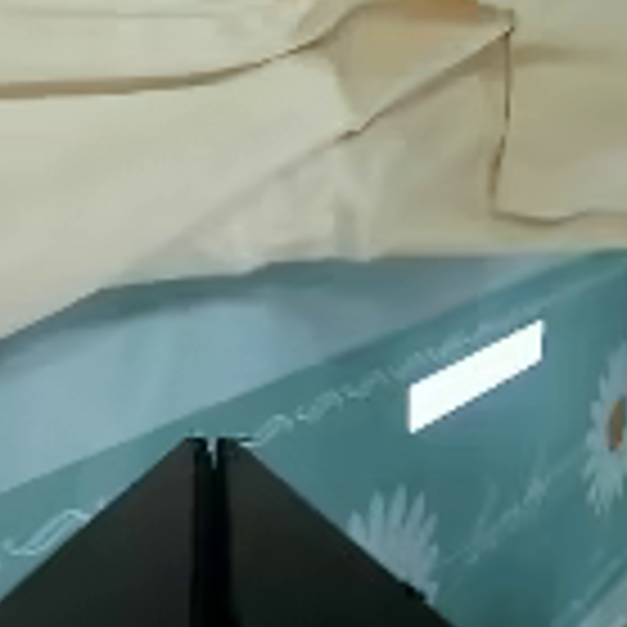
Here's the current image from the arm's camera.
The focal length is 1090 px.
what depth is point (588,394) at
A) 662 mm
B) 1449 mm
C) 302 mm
A
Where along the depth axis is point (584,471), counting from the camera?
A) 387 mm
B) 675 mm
B
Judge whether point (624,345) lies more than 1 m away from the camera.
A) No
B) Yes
A
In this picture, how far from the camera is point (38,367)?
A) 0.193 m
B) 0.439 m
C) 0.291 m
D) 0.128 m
C
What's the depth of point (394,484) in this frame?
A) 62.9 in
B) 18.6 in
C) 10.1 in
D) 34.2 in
B
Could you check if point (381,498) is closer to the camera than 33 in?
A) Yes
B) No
A
